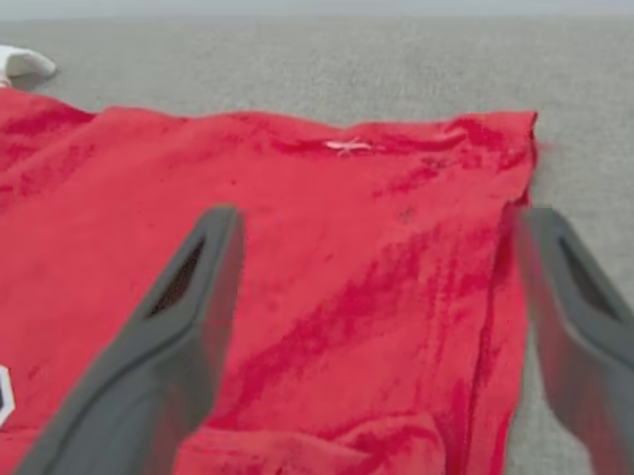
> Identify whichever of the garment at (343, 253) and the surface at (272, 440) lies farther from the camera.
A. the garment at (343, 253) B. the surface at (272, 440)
A
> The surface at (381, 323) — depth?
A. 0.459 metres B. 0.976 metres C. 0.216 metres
C
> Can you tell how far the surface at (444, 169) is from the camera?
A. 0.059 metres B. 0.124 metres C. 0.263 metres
C
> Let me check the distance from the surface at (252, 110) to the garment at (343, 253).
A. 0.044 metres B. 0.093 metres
B
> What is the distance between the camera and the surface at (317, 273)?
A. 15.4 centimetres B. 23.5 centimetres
B
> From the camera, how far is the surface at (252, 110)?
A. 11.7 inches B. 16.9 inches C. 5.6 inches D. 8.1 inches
A
